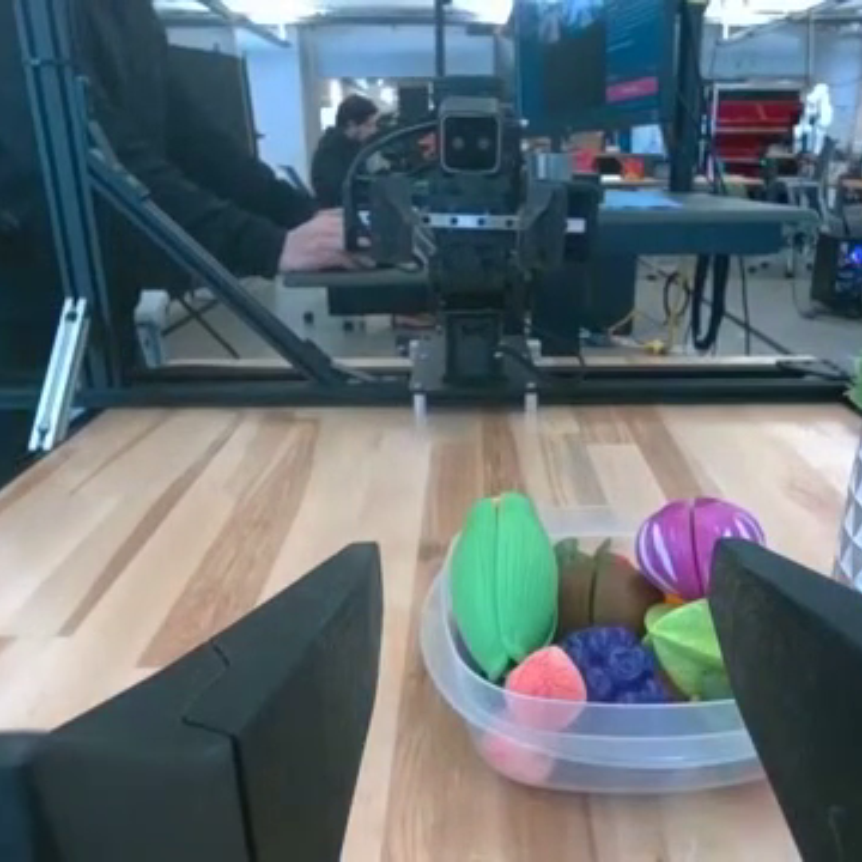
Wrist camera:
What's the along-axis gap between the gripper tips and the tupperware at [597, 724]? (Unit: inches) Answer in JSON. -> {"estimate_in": 5.1}
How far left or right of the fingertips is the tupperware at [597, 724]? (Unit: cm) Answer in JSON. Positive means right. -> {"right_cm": 3.4}
